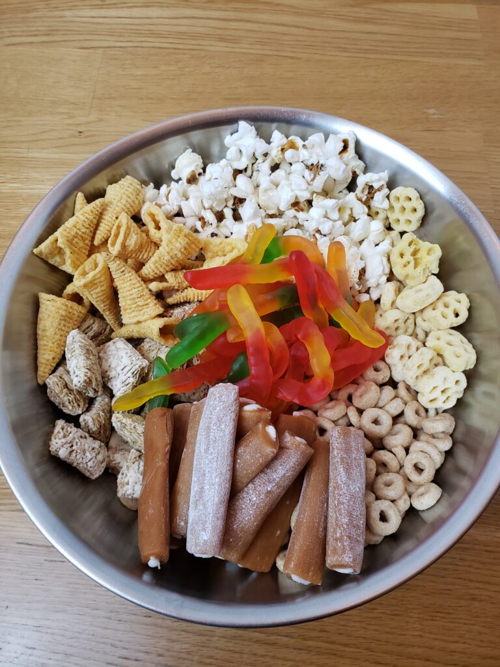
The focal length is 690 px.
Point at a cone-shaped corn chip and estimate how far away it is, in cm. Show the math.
Position in the image: (54, 331)
Opposite edges: (40, 383), (62, 299)
Apparent size = sqrt((62 - 40)**2 + (383 - 299)**2) = 87 px
Actual size ~ 3.5 cm
Depth = focal length * actual size / apparent size = 690 * 3.5 / 87 = 27.8 cm
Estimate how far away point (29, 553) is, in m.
0.272
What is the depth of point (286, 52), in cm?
37.6
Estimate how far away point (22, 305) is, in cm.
27.5
